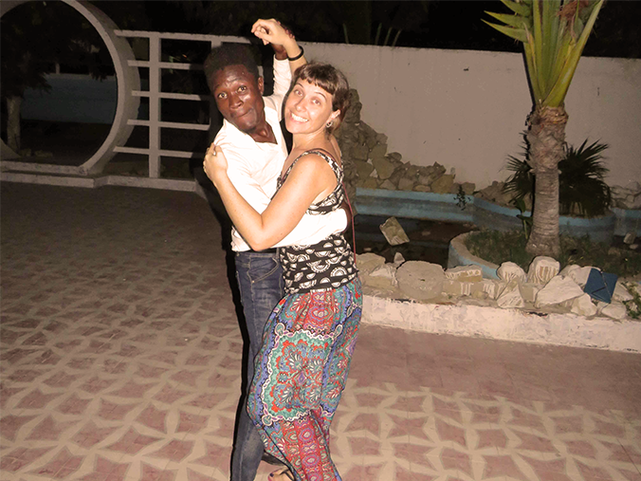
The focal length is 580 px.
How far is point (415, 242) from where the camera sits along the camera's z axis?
707cm

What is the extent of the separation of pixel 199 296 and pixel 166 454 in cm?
200

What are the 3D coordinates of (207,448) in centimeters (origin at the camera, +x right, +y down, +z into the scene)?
(-55, 100, 278)

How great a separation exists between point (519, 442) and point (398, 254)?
254cm

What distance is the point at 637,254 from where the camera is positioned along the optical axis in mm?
5227

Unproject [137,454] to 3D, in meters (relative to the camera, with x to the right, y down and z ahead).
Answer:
(-0.86, 1.01, 2.71)

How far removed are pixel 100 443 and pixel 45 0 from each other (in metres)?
9.32

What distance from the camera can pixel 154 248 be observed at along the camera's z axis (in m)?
5.75

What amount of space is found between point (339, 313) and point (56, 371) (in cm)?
219

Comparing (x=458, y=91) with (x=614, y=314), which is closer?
(x=614, y=314)

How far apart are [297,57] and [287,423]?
4.59 ft

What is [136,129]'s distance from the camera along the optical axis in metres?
19.6

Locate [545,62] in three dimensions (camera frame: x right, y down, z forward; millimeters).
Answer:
(1855, -1468, 4738)

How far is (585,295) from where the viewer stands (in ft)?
13.2

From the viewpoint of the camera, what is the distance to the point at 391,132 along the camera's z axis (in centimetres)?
901

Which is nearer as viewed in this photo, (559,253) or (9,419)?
(9,419)

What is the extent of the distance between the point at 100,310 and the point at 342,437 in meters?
2.23

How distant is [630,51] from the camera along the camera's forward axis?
11.8 m

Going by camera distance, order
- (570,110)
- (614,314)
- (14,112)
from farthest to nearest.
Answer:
(14,112), (570,110), (614,314)

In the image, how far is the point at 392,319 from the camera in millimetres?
4223

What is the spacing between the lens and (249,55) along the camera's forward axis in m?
2.05

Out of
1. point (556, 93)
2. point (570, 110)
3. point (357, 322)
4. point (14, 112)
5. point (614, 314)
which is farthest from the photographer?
point (14, 112)
